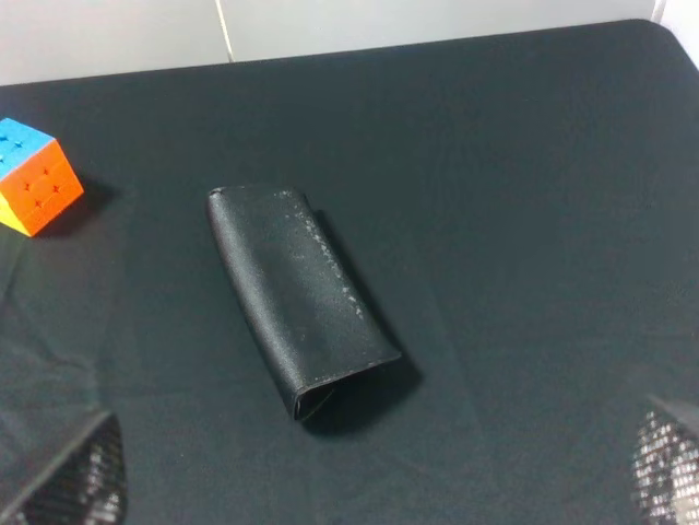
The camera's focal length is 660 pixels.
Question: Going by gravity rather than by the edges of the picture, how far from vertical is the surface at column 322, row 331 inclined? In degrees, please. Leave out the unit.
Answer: 76

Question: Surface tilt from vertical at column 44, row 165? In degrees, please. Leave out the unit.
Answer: 1

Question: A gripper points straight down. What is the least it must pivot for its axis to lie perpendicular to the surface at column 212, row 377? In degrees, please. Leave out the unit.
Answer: 0

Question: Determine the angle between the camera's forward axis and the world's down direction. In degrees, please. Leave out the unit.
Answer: 42

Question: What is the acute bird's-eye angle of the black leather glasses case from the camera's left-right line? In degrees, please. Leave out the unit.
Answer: 65

